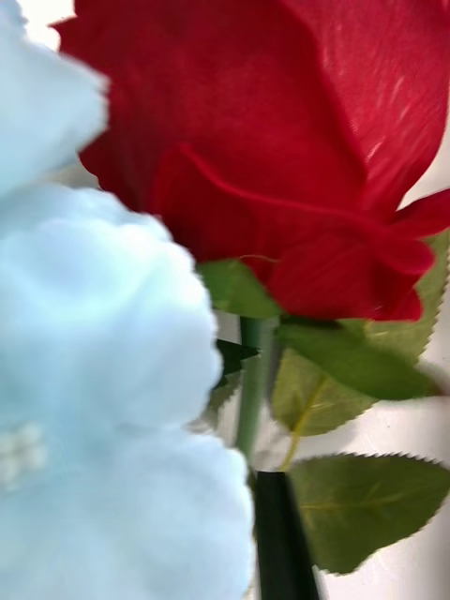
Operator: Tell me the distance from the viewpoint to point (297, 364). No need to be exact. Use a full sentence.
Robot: In camera coordinates, point (297, 364) has a depth of 12 cm.
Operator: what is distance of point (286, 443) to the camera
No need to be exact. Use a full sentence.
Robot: The camera is separated from point (286, 443) by 12 cm.
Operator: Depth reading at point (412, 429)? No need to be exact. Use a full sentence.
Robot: Point (412, 429) lies at roughly 12 cm from the camera.
